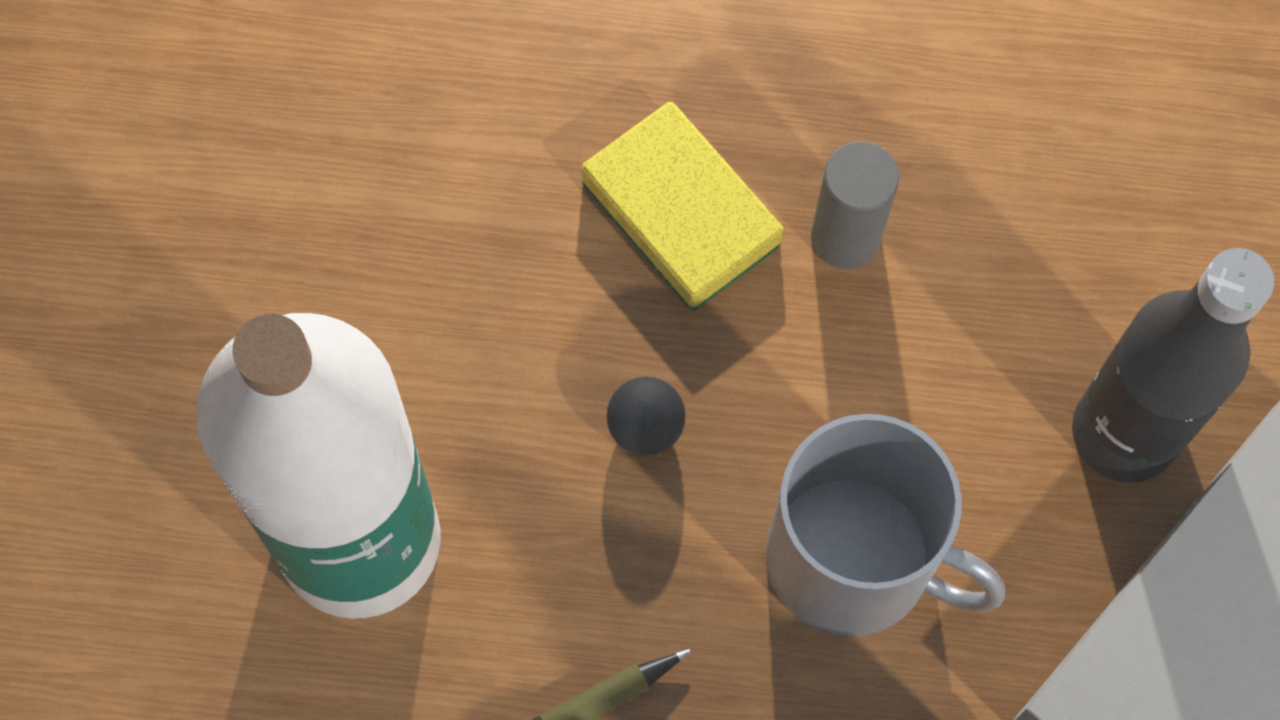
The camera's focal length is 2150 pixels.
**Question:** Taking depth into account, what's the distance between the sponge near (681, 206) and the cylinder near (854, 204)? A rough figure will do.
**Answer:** 0.11 m.

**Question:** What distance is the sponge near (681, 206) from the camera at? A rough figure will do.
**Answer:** 1.20 m.

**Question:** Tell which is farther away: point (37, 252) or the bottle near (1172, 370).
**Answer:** Point (37, 252).

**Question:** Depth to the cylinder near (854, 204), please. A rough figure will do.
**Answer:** 1.13 m.

